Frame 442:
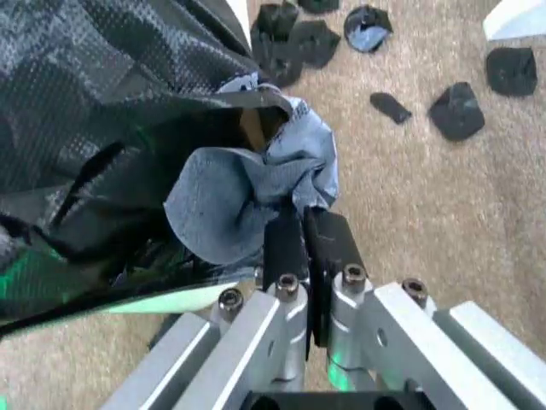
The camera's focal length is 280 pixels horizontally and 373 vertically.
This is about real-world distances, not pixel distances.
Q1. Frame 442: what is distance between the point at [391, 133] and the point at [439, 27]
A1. Around 15.3 cm.

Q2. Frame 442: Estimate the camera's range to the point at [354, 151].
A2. Around 37.0 cm.

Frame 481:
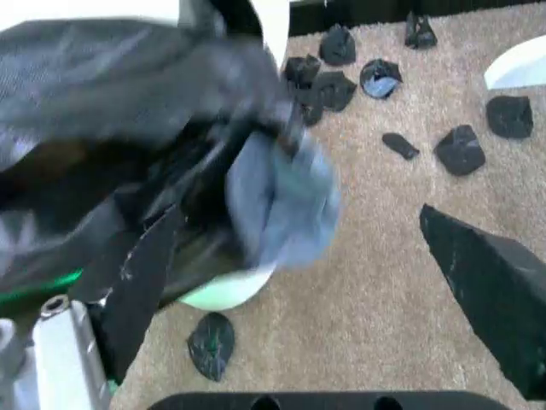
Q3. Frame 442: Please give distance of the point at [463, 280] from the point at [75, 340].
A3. Around 45.0 cm.

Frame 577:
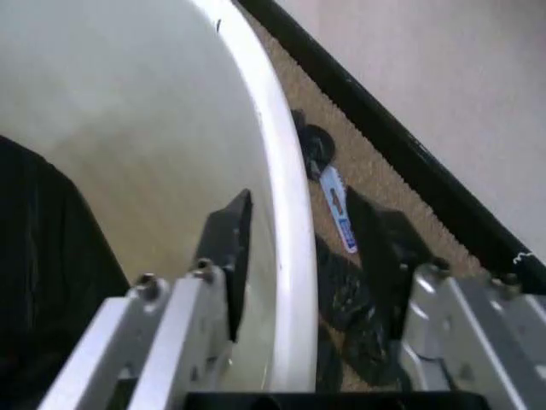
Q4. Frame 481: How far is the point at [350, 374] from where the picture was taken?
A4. Around 32.7 cm.

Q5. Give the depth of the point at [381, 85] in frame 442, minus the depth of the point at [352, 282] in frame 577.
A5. 7.1 cm.

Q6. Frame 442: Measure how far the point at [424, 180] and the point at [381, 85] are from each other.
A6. Around 11.8 cm.

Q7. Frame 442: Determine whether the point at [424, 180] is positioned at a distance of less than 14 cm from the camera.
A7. Nope.

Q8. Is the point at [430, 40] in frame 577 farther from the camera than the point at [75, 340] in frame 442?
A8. Nope.

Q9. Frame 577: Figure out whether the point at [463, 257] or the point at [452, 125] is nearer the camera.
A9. The point at [452, 125].

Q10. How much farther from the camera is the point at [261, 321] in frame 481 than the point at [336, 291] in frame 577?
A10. 4.9 cm.

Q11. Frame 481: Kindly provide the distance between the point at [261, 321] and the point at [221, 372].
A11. Around 6.9 cm.

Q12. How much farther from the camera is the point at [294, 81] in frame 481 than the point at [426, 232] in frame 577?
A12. 17.9 cm.

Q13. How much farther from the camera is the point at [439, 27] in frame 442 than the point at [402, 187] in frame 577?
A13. 5.5 cm.

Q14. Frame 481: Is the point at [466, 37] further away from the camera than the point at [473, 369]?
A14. Yep.

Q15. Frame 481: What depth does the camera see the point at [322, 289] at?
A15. Around 37.4 cm.

